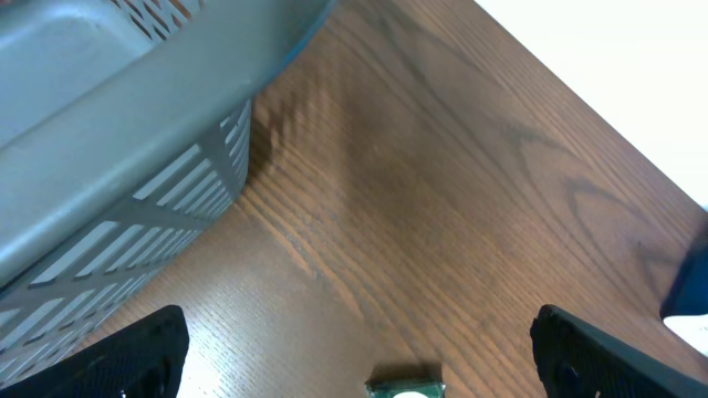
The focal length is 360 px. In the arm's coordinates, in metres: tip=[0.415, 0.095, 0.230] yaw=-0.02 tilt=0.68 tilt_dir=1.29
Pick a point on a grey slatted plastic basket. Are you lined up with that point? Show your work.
Grey slatted plastic basket: pixel (126, 104)
Where the gripper would land if it went straight down: (300, 287)
Gap right in the image ≈ -0.055 m
Gap up in the image ≈ 0.051 m
Image right, in the arm's axes = (cos(yaw), sin(yaw)) = (cos(-0.02), sin(-0.02)) = (1.000, -0.020)
Image up, in the arm's axes = (-sin(yaw), cos(yaw)) = (0.020, 1.000)
Move = gap right × image right + gap up × image up = -0.055 × (1.000, -0.020) + 0.051 × (0.020, 1.000) = (-0.054, 0.052) m
Target = tip + move = (0.415, 0.095) + (-0.054, 0.052) = (0.361, 0.147) m
Length of the move = √((-0.054)² + 0.052²) = 0.075 m
Lined up (within 0.02 m)? 0.075 ≥ 0.02, so no
